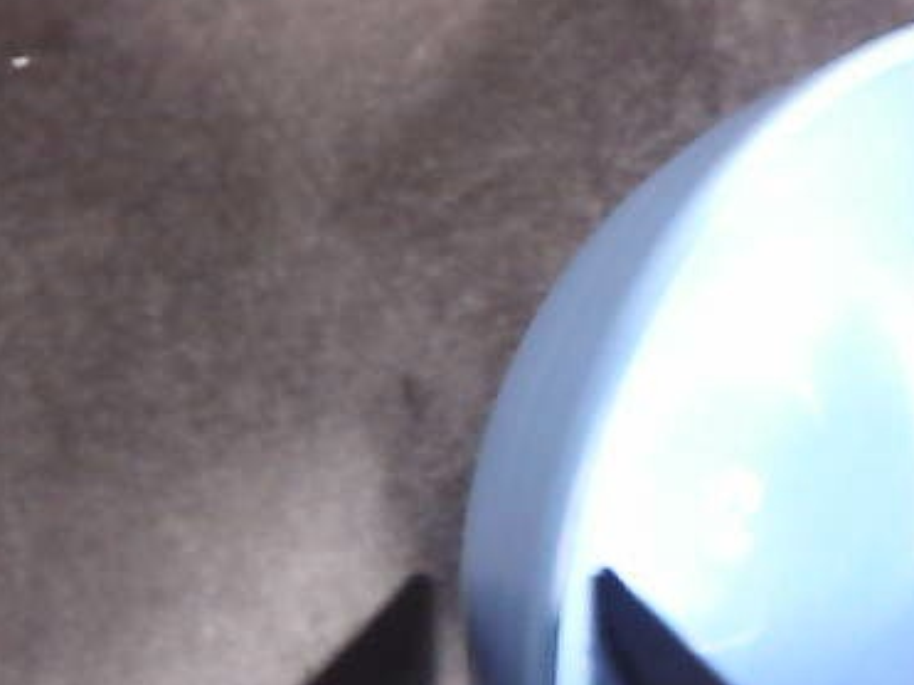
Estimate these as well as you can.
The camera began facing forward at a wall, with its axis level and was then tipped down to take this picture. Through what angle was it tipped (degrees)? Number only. 66
